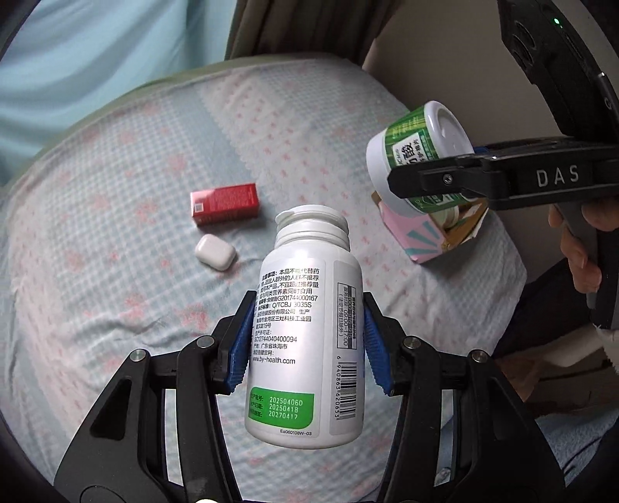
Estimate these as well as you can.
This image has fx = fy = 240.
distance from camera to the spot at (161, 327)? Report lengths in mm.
273 mm.
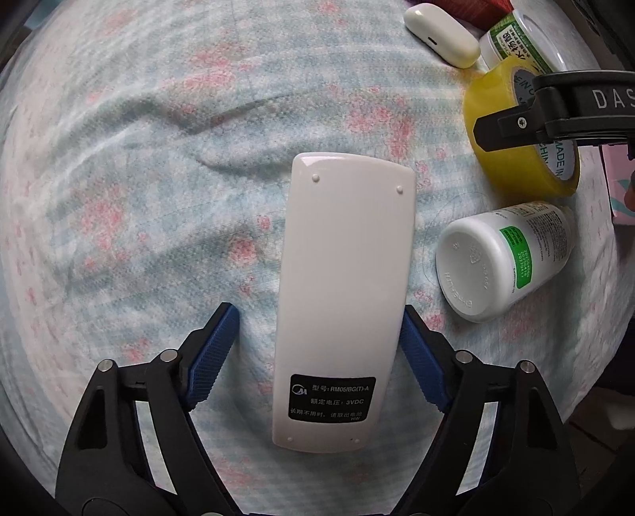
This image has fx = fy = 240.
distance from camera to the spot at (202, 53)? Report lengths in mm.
98 mm.
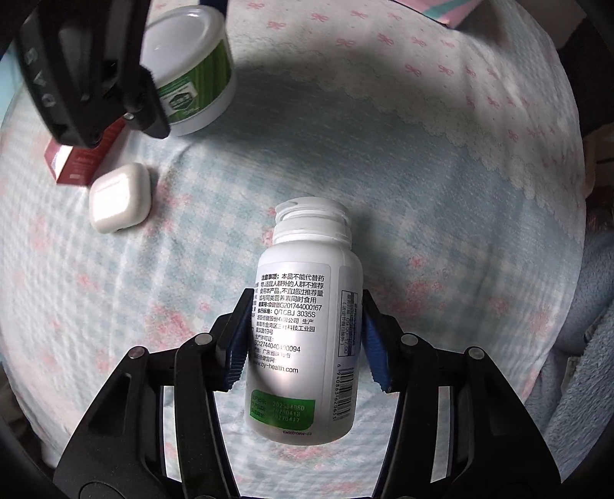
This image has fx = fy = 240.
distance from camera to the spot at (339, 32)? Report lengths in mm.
147 mm.
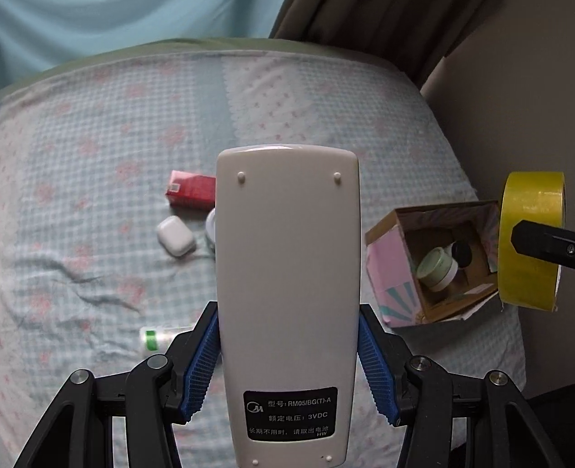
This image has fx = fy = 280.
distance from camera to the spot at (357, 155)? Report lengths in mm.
534 mm.
